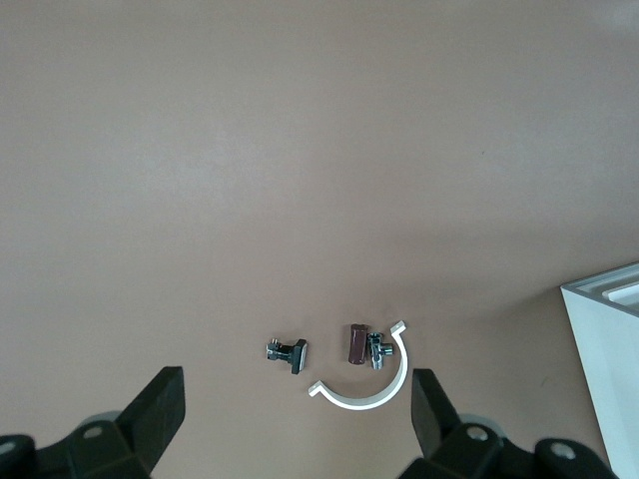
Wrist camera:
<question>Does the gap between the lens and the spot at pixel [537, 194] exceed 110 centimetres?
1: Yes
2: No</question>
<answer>2</answer>
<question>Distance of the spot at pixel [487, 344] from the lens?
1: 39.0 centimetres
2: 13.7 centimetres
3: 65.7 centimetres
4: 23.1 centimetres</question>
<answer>3</answer>
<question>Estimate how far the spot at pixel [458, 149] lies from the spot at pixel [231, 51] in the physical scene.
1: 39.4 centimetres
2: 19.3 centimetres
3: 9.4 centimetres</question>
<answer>1</answer>
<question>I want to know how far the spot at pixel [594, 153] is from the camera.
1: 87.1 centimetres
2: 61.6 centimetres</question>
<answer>2</answer>
